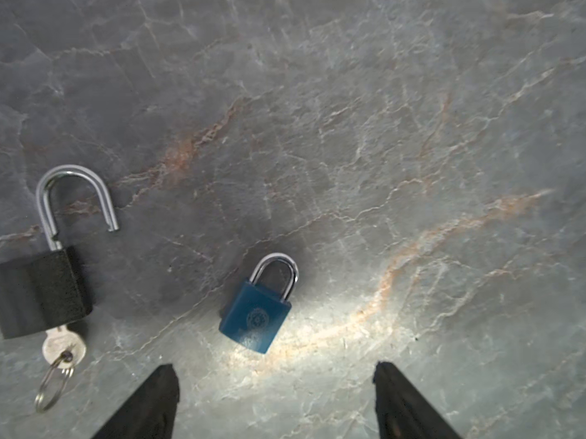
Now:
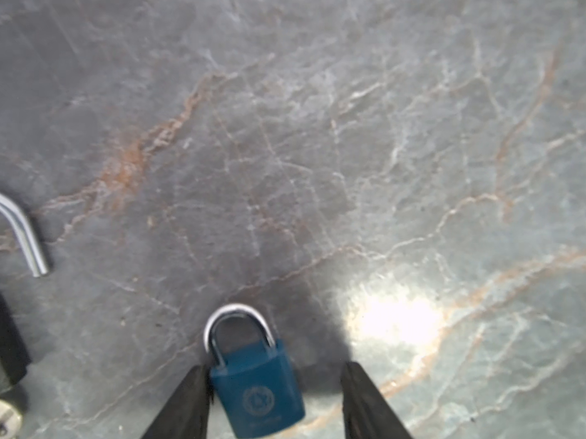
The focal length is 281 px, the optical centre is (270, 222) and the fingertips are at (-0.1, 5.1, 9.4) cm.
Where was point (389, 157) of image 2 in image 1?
[355, 153]
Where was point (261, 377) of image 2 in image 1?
[265, 302]
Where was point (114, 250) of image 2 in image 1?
[168, 214]
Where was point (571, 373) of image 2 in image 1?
[477, 302]
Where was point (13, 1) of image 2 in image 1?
[113, 42]
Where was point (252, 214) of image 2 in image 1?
[267, 189]
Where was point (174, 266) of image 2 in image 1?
[211, 226]
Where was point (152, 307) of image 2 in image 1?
[192, 257]
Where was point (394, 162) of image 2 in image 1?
[358, 156]
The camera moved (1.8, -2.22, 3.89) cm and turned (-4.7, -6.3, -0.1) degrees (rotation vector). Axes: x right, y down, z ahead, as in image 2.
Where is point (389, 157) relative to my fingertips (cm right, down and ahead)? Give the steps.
In image 1: (355, 153)
Lens distortion: small
With the camera's turn undone = (355, 153) rotated by (4.7, 6.3, 0.1) degrees = (393, 125)
Disparity in y = 125 - 157 = -32 px
Pixels from centre = 125 - 222 = -97 px
Depth = (focal length * move down - pixels from centre * move ahead) / disparity = (281 * (-2.22) - (-97) * 3.89) / (-32) = (-623.82 - (-377.33)) / (-32) = -246.49 / (-32) = 7.7 cm
Right of the camera = (x - centre x) * depth / focal length = (389 - 270) * 7.7 / 281 = 3.3 cm
Down from the camera = (y - centre y) * depth / focal length = (157 - 222) * 7.7 / 281 = -1.8 cm
Offset = (right, down, depth) - fingertips = (3.3, -1.8, 7.7) - (-0.1, 5.1, 9.4) = (3.4, -6.9, -1.7) cm
Between the fingers? no
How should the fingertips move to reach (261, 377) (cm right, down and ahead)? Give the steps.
In image 1: (265, 302)
Lens distortion: small
With the camera's turn undone = (265, 302) rotated by (4.7, 6.3, 0.1) degrees = (296, 278)
Disparity in y = 278 - 377 = -99 px
Pixels from centre = 278 - 222 = 56 px
Depth = (focal length * move down - pixels from centre * move ahead) / disparity = (281 * (-2.22) - 56 * 3.89) / (-99) = (-623.82 - 217.84) / (-99) = -841.66 / (-99) = 8.5 cm
Right of the camera ≈ -0.3 cm
Down from the camera ≈ 4.4 cm
Offset = (right, down, depth) - fingertips = (-0.3, 4.4, 8.5) - (-0.1, 5.1, 9.4) = (-0.2, -0.7, -0.9) cm
Between the fingers? maybe
